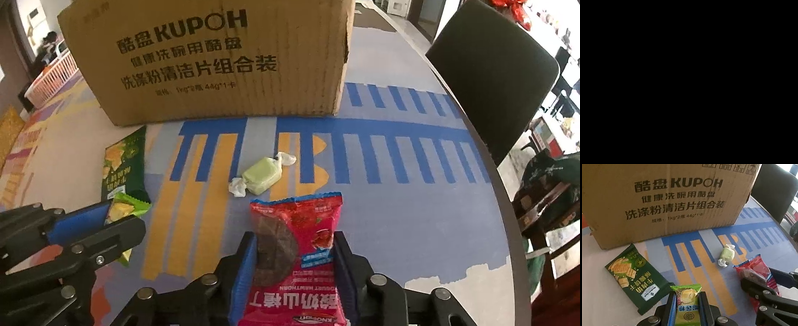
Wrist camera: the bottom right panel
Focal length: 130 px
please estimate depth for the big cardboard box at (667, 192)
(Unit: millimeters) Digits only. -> 126
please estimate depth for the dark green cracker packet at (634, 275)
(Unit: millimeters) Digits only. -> 143
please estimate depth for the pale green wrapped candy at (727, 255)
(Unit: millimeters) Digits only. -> 175
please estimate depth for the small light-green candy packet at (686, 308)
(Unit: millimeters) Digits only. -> 107
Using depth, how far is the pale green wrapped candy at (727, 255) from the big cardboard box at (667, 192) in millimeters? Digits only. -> 112
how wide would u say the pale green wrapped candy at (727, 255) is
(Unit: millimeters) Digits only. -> 19
